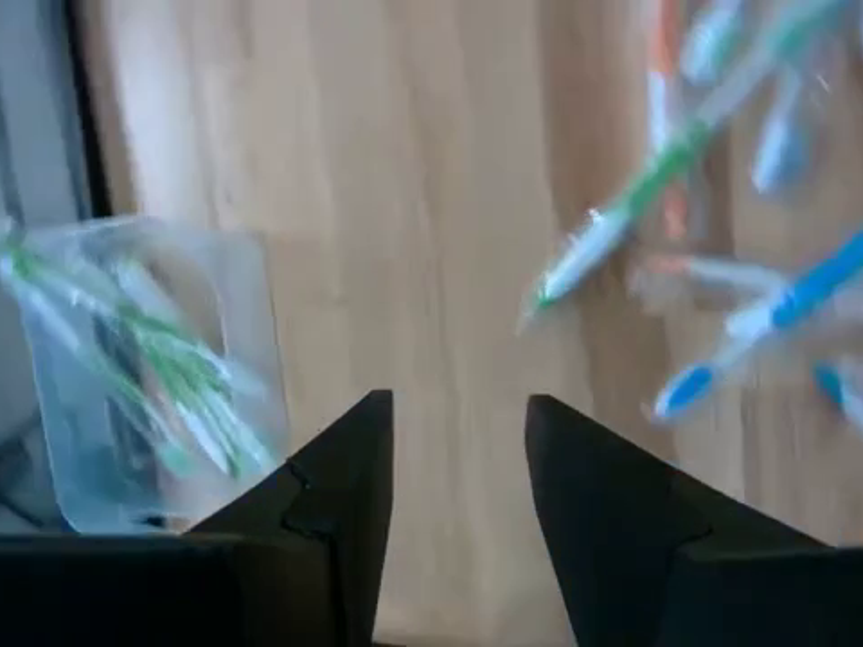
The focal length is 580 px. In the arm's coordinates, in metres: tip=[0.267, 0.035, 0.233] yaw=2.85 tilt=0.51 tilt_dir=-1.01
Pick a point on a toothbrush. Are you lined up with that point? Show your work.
Toothbrush: pixel (791, 36)
Spot straight below the gripper: (592, 353)
Error right in the picture ≈ 0.090 m
Error up in the picture ≈ 0.146 m
Picture right, in the arm's axes = (cos(yaw), sin(yaw)) = (cos(2.85), sin(2.85)) = (-0.958, 0.287)
Picture up, in the arm's axes = (-sin(yaw), cos(yaw)) = (-0.287, -0.958)
Move = error right × picture right + error up × picture up = 0.090 × (-0.958, 0.287) + 0.146 × (-0.287, -0.958) = (-0.128, -0.114) m
New position = tip + move = (0.267, 0.035) + (-0.128, -0.114) = (0.139, -0.079) m
Length of the move = √((-0.128)² + (-0.114)²) = 0.171 m
Lined up (within 0.02 m)? 0.171 ≥ 0.02, so no
